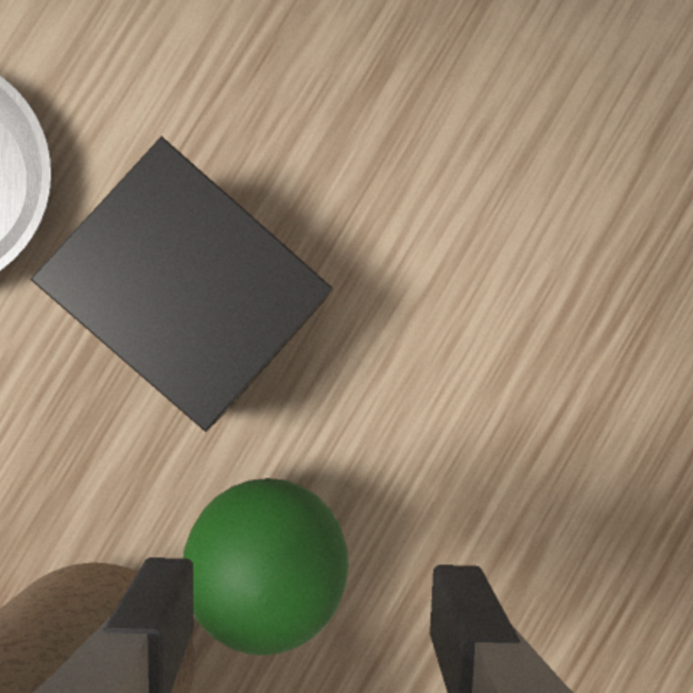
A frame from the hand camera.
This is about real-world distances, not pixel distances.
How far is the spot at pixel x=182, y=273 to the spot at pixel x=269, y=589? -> 0.10 metres
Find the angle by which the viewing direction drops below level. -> 84 deg
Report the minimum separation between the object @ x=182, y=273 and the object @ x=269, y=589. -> 0.02 metres
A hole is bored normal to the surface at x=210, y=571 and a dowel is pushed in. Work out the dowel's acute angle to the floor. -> 52 deg
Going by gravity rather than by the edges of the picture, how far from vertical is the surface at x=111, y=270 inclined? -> 90 deg
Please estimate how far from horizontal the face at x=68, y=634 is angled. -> 88 deg
